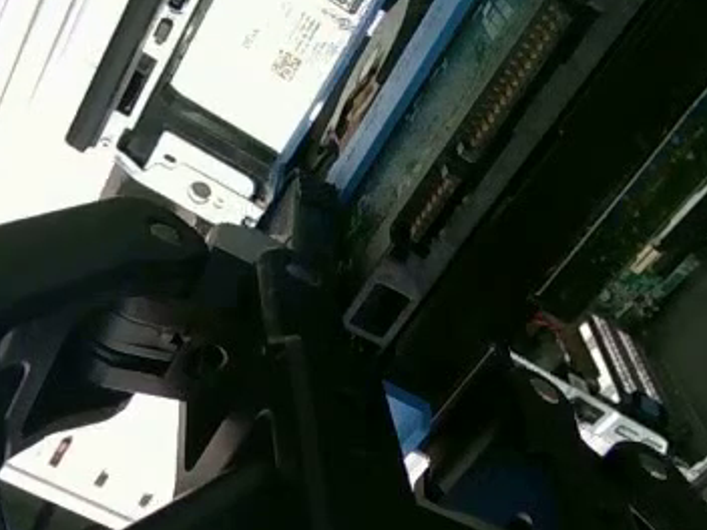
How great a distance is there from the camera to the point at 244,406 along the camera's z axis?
0.102 meters

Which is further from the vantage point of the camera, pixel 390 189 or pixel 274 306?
pixel 390 189

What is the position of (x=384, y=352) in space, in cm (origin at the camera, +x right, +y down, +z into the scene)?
(0.5, 1.4, 12.5)

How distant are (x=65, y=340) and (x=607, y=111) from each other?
77mm

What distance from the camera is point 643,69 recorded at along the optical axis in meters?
0.105

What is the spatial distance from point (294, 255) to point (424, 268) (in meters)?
0.020

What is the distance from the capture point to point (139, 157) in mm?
321

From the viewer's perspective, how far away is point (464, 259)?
0.387 feet

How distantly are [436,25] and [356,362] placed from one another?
0.074 metres

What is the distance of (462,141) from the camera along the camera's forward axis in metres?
0.116

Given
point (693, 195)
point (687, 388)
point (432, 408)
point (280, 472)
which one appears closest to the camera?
point (280, 472)

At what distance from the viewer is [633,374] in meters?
0.465

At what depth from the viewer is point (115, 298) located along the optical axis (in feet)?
0.334

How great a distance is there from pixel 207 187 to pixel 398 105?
0.624 feet

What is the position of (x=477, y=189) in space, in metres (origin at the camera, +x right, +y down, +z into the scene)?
(0.018, -0.011, 0.115)

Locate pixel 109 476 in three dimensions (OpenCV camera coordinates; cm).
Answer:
(-20.0, 17.4, 63.9)

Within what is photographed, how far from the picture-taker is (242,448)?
0.096 meters

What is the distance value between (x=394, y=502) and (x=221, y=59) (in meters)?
0.261

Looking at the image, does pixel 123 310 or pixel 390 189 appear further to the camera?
pixel 390 189

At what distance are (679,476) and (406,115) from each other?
0.077 metres

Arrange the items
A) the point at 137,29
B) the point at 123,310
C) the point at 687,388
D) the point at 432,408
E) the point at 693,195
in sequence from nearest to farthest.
the point at 123,310
the point at 432,408
the point at 137,29
the point at 693,195
the point at 687,388

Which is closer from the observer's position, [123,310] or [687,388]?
[123,310]

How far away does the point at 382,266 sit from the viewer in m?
0.120
